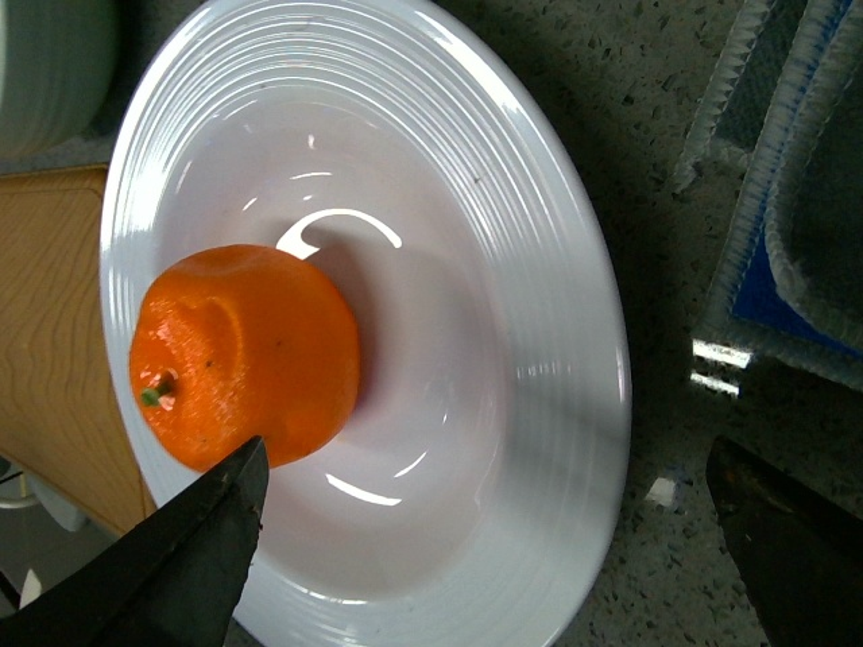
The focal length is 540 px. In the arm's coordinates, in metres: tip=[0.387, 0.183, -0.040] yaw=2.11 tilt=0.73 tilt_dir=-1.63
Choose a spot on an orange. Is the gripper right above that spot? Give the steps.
Orange: pixel (244, 351)
Spot straight below the gripper: (541, 414)
Offset right in the image ≈ -0.074 m
Offset up in the image ≈ 0.009 m
Image right, in the arm's axes = (cos(yaw), sin(yaw)) = (cos(2.11), sin(2.11)) = (-0.513, 0.858)
Image up, in the arm's axes = (-sin(yaw), cos(yaw)) = (-0.858, -0.513)
Move = offset right × image right + offset up × image up = -0.074 × (-0.513, 0.858) + 0.009 × (-0.858, -0.513) = (0.030, -0.068) m
Target = tip + move = (0.387, 0.183) + (0.030, -0.068) = (0.417, 0.115) m
Length of the move = √(0.030² + (-0.068)²) = 0.074 m
Lined up (within 0.02 m)? 0.074 ≥ 0.02, so no
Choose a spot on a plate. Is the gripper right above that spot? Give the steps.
Plate: pixel (355, 127)
Spot straight below the gripper: (541, 414)
Offset right in the image ≈ -0.063 m
Offset up in the image ≈ 0.072 m
Image right, in the arm's axes = (cos(yaw), sin(yaw)) = (cos(2.11), sin(2.11)) = (-0.513, 0.858)
Image up, in the arm's axes = (-sin(yaw), cos(yaw)) = (-0.858, -0.513)
Move = offset right × image right + offset up × image up = -0.063 × (-0.513, 0.858) + 0.072 × (-0.858, -0.513) = (-0.029, -0.091) m
Target = tip + move = (0.387, 0.183) + (-0.029, -0.091) = (0.358, 0.092) m
Length of the move = √((-0.029)² + (-0.091)²) = 0.096 m
Lined up (within 0.02 m)? 0.096 ≥ 0.02, so no
